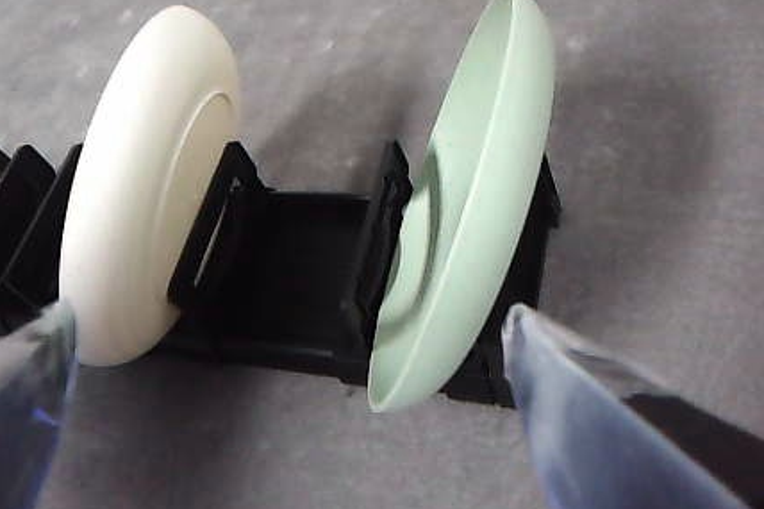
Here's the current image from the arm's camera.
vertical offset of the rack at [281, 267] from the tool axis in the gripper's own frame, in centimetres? down: 16.0 cm
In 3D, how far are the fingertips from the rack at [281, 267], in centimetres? 36.3 cm
